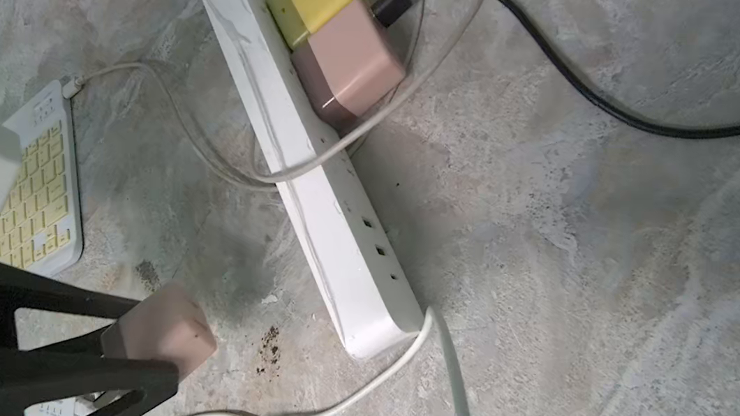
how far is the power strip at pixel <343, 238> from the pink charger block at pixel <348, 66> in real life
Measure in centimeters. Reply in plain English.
8 cm
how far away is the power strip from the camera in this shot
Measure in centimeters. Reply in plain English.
The power strip sits about 20 cm away.
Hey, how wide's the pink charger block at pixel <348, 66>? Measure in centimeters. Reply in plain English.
Looks like 5 cm.
